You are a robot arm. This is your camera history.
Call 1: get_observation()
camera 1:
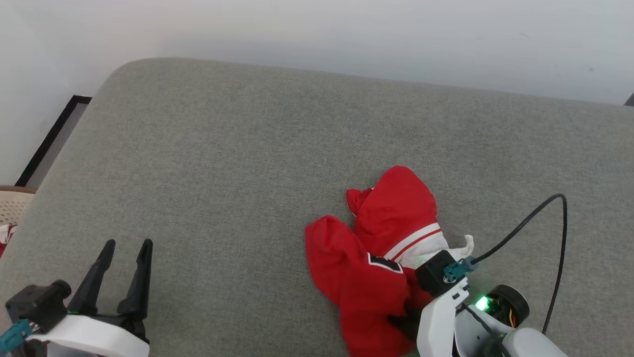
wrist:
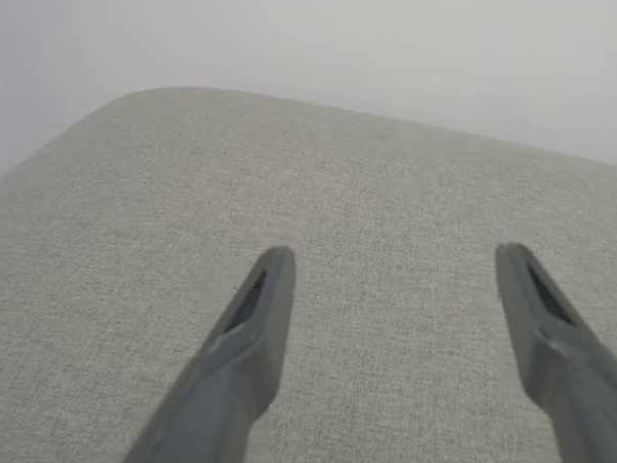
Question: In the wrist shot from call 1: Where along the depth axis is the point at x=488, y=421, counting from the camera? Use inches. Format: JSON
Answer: {"value_in": 9.4}

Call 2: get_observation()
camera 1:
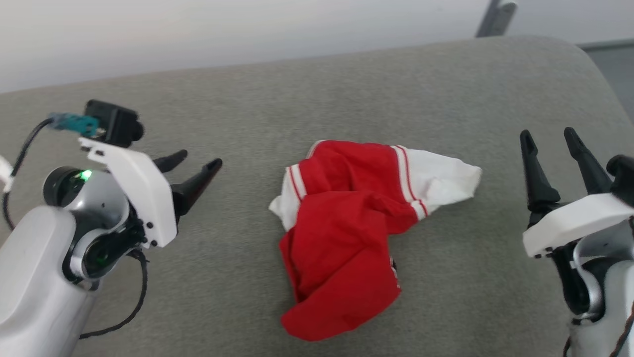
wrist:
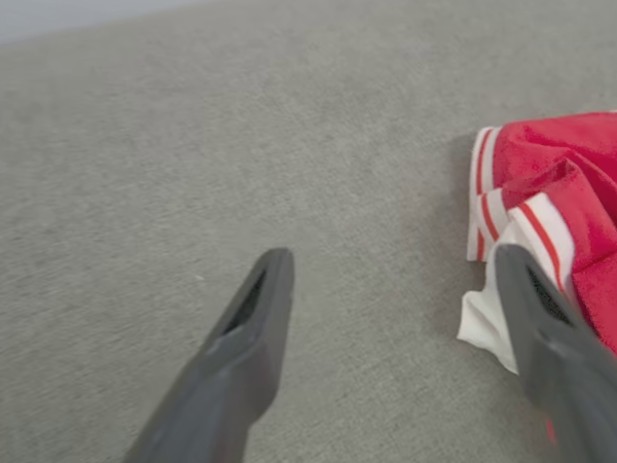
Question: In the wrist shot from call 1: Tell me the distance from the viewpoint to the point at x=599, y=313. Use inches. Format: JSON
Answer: {"value_in": 11.2}

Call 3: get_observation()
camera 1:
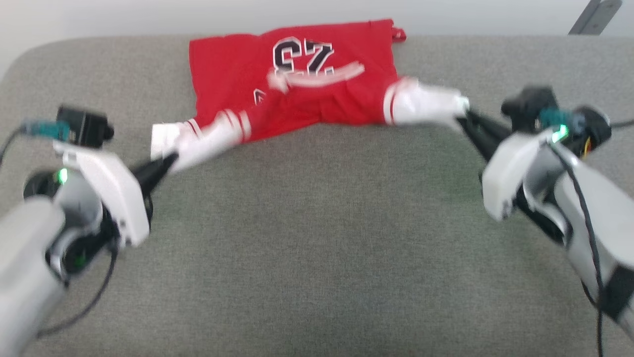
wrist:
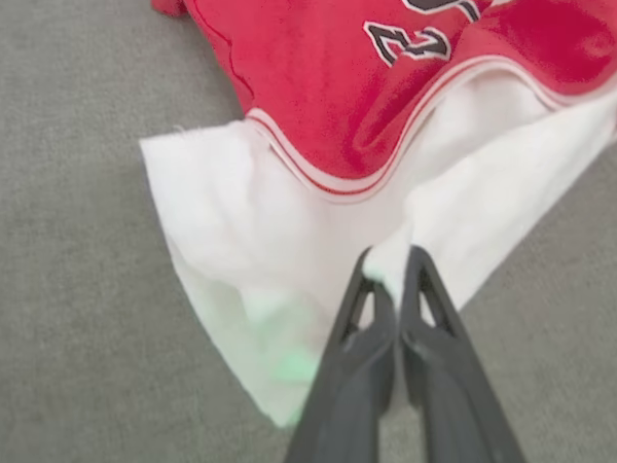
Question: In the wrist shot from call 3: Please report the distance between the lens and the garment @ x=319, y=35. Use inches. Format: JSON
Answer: {"value_in": 10.0}

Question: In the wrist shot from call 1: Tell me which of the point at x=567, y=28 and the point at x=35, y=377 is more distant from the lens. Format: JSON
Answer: {"value": "point at x=567, y=28"}

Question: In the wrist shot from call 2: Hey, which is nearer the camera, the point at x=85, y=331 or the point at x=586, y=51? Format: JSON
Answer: {"value": "point at x=85, y=331"}

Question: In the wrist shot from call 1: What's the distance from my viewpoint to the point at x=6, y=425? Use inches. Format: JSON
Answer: {"value_in": 9.6}

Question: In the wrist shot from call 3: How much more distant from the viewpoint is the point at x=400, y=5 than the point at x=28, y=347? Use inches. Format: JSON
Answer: {"value_in": 1.8}

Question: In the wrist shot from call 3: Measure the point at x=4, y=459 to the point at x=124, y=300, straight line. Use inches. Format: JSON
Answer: {"value_in": 2.6}

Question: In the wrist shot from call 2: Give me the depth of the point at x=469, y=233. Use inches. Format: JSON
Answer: {"value_in": 10.9}

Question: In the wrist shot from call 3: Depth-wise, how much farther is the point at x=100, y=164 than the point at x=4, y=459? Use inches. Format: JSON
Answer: {"value_in": 1.9}

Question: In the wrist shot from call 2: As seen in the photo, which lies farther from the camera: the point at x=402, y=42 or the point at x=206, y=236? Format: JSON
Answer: {"value": "point at x=402, y=42"}

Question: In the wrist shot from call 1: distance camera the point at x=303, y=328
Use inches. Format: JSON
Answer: {"value_in": 10.9}

